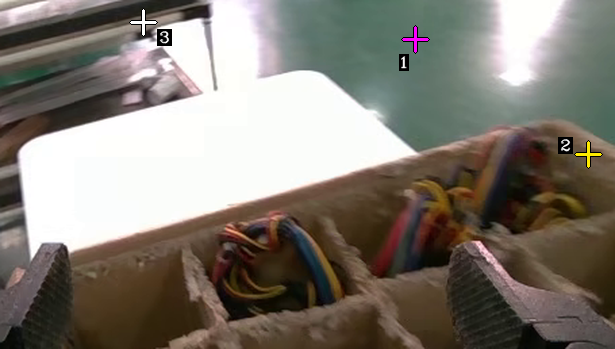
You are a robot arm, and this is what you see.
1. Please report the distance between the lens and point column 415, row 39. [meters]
2.95 metres.
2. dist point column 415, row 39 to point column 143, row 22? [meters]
1.86 metres.
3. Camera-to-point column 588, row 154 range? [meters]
0.44 metres.
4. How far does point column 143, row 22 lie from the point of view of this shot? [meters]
1.33 metres.
